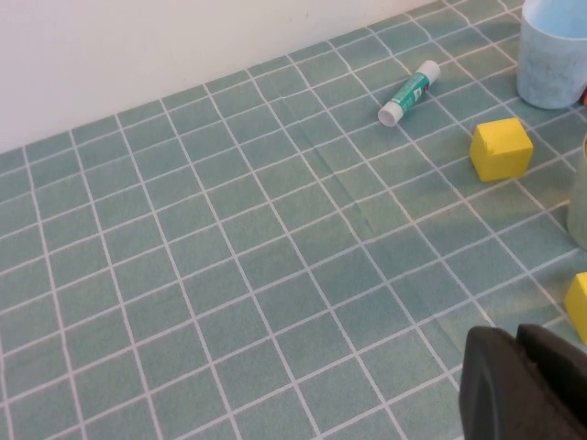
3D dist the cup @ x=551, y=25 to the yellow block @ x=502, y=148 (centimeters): 14.8
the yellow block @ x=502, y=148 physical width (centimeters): 5.1
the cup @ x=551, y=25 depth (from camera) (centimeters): 50.2
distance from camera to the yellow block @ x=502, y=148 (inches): 17.5
